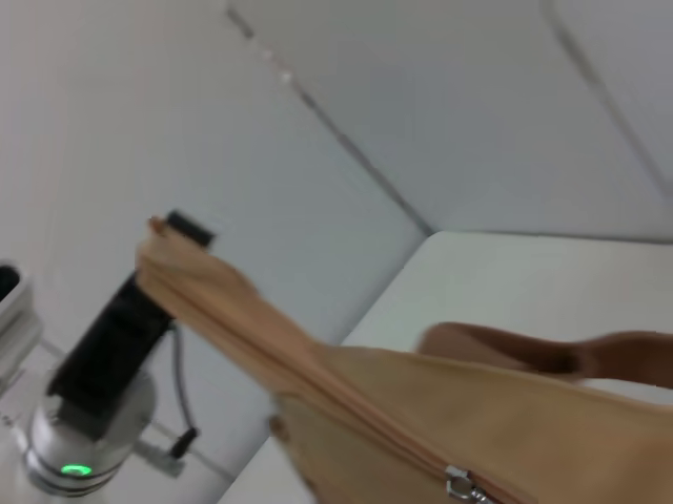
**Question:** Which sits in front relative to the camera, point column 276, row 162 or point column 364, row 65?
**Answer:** Point column 364, row 65

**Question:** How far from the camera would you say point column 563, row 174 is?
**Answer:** 0.56 m

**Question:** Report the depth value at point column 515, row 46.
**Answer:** 0.48 m

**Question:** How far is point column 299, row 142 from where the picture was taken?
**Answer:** 0.80 m

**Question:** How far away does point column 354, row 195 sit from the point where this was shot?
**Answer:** 0.83 m

